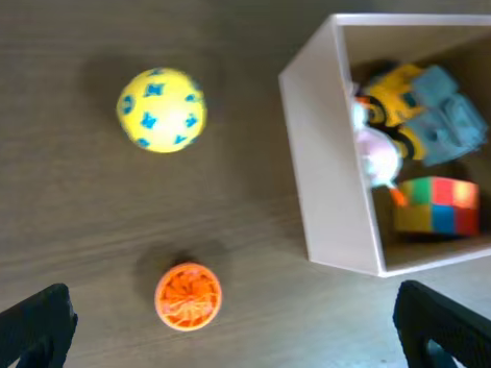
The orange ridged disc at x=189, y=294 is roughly 51 millimetres across.
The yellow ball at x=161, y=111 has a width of 63 millimetres.
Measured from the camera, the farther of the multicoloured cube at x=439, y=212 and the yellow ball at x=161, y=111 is the multicoloured cube.
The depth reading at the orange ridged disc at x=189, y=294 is 264 millimetres.
